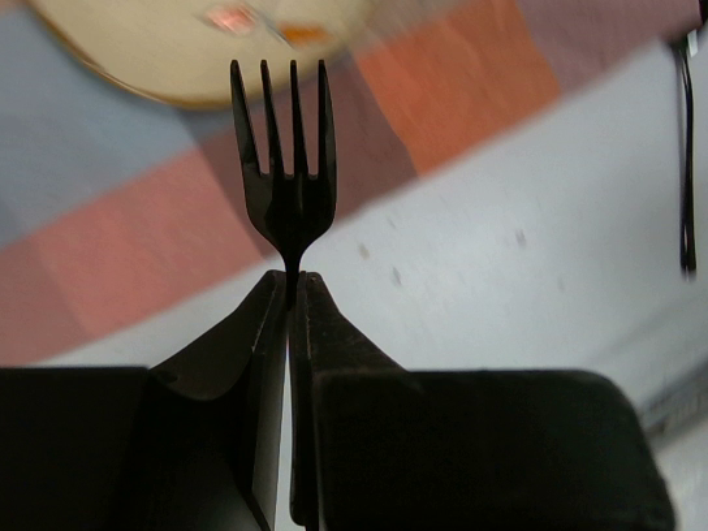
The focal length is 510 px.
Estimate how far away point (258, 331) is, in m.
0.096
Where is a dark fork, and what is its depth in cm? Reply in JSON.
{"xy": [290, 208], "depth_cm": 13.2}
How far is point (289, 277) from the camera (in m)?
0.141
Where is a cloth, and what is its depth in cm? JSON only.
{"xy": [65, 206], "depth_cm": 27.3}
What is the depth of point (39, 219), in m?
0.270
